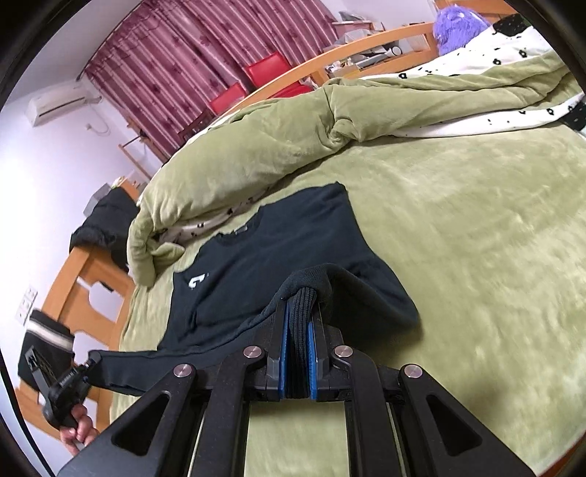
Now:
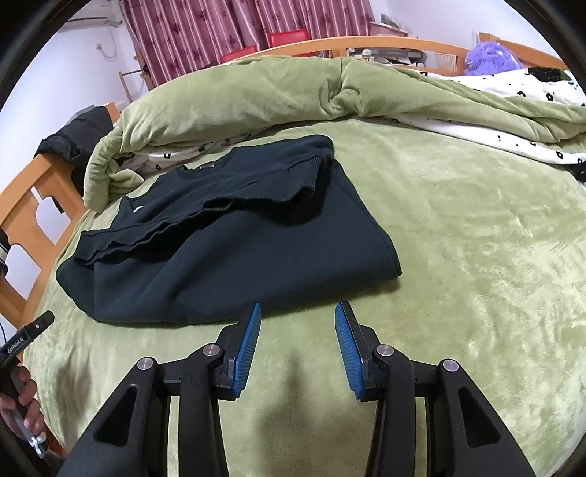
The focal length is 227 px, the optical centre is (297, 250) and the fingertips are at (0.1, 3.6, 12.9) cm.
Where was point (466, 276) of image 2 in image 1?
[471, 293]
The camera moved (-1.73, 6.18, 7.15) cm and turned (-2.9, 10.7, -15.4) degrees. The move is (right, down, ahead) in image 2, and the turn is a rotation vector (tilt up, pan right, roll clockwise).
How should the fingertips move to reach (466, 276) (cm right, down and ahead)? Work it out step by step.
In image 1: (471, 293)
Lens distortion: too large to triangulate
Depth by eye ≈ 17.5 cm
Right of the camera ≈ 16.4 cm
Down from the camera ≈ 2.6 cm
From the fingertips = (right, down, depth) − fingertips = (16.4, 2.6, 17.5) − (0.1, 3.6, 12.9) = (16.3, -1.0, 4.6) cm
Is that point where the fingertips would close? no
